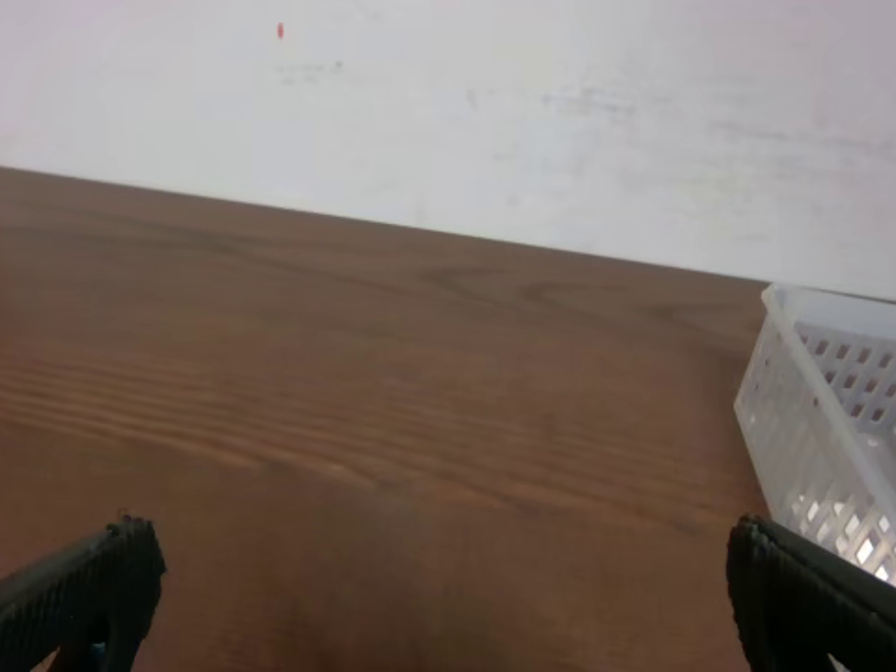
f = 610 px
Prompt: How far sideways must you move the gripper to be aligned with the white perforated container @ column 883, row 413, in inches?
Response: Roughly 11.9 in right.

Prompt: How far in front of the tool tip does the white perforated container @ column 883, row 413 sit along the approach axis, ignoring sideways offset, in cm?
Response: Estimated 27.5 cm.

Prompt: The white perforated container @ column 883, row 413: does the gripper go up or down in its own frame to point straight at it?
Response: It's down.

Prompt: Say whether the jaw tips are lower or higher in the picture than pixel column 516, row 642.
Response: In the picture, the jaw tips appear higher than pixel column 516, row 642.

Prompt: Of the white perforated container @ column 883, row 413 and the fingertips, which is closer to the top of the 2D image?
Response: The white perforated container @ column 883, row 413 is nearer the top of the 2D image than the fingertips.

